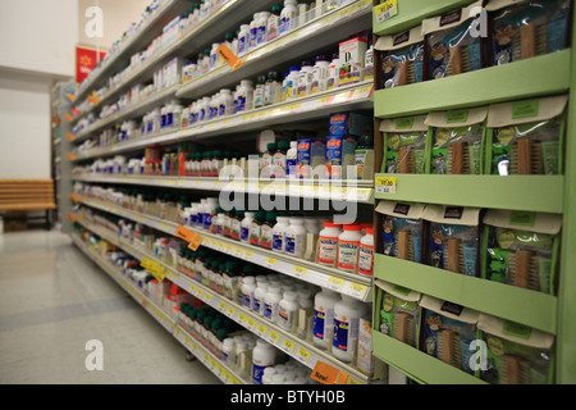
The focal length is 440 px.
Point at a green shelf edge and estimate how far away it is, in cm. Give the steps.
Pixel: (479, 87)
Edge pixels: (374, 108), (568, 69)
Apparent size = √((568 - 374)² + (108 - 69)²) = 198 px
Actual size ≈ 36.3 cm
Depth = focal length × actual size / apparent size = 440 × 36.3 / 198 = 80.7 cm
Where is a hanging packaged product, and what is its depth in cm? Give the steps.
Pixel: (522, 249)
Edge pixels: (487, 212), (556, 287)
Apparent size = √((556 - 487)² + (287 - 212)²) = 102 px
Actual size ≈ 18.4 cm
Depth = focal length × actual size / apparent size = 440 × 18.4 / 102 = 79.4 cm
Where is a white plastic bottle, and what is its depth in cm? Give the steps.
Pixel: (347, 327)
Edge pixels: (342, 360), (351, 297)
Apparent size = √((351 - 342)² + (360 - 297)²) = 64 px
Actual size ≈ 16.3 cm
Depth = focal length × actual size / apparent size = 440 × 16.3 / 64 = 112.1 cm
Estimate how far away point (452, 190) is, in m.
0.85
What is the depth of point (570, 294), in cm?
72.5
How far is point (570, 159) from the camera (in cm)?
71.3
